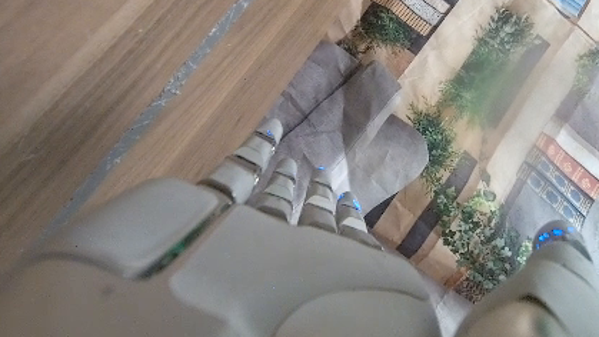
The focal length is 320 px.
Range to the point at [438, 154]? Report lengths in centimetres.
49.1 centimetres
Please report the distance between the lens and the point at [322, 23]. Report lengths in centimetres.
49.2 centimetres
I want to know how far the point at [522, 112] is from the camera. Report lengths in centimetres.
51.2 centimetres
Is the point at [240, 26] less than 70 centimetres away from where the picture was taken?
yes
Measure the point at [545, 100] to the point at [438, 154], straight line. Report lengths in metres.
0.240 metres
